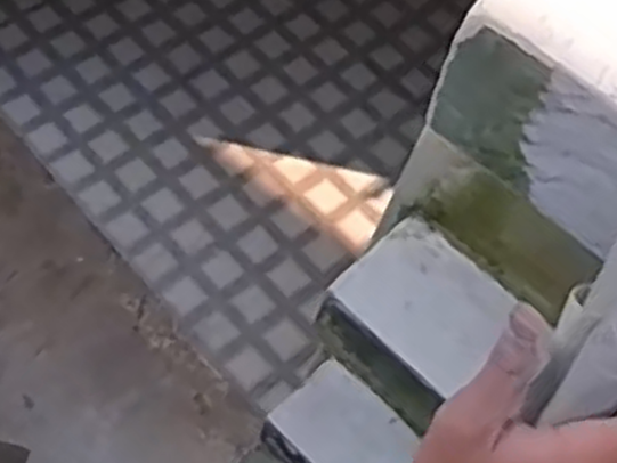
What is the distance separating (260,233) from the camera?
1.856 metres

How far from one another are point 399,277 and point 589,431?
0.253 meters

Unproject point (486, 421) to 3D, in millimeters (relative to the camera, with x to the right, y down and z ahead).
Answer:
(71, 77, 367)

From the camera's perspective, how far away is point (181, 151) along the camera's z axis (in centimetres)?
194.0

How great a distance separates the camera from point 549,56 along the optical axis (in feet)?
1.125

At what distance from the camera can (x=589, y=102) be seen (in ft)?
1.120

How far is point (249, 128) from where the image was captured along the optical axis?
2000 mm

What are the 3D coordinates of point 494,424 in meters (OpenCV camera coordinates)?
(0.074, 0.078, 0.367)

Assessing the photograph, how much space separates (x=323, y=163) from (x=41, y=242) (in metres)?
0.647

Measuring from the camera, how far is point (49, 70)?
6.423 ft

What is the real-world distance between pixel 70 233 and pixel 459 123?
1.479m

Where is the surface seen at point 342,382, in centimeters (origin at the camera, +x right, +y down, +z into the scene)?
(3.0, 14.3, 84.0)

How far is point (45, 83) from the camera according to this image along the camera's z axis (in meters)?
1.943

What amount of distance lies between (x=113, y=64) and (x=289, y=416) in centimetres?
137.5

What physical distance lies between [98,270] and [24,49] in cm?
59.6

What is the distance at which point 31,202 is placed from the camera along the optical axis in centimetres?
178.3

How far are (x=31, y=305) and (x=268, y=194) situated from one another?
558 mm

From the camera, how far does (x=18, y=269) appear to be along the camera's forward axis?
1716 mm
